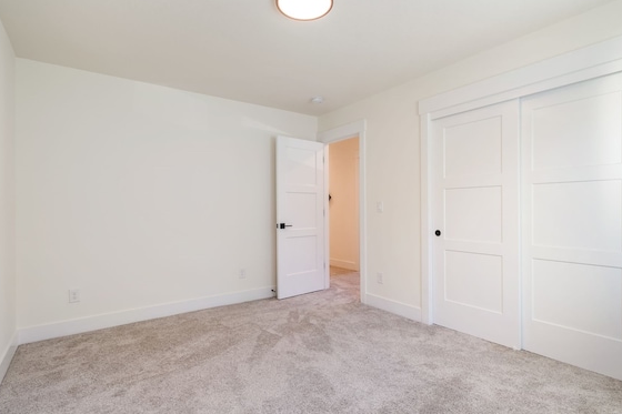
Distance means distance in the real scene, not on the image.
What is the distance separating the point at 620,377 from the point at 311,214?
3.20m

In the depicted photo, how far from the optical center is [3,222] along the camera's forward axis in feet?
7.53

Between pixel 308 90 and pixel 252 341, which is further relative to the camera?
pixel 308 90

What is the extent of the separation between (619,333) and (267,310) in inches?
115

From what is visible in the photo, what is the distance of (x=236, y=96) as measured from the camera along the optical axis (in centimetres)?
369

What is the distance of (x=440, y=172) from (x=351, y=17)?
163 cm

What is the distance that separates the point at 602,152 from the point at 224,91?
339cm

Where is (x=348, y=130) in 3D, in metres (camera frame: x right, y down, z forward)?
(0.48, -0.98, 4.04)

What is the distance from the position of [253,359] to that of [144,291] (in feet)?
5.19

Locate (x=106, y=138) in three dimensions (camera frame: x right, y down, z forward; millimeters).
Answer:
(-1998, -673, 3090)

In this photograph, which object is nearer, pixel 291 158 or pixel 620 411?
pixel 620 411

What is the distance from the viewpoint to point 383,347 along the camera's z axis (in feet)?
8.46

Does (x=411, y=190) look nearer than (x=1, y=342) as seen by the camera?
No

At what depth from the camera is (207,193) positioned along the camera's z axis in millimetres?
3659

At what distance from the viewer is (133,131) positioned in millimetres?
3232

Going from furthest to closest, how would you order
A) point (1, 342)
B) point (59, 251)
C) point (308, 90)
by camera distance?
point (308, 90)
point (59, 251)
point (1, 342)

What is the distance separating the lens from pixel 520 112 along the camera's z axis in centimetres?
252

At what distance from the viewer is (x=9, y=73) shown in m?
2.50

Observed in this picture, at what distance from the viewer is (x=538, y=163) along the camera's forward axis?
2.43 metres

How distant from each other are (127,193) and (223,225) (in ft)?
3.49

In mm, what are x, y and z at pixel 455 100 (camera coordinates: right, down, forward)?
(1315, -967, 2858)

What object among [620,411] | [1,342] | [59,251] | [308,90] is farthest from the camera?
[308,90]

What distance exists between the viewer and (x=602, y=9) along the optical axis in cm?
207
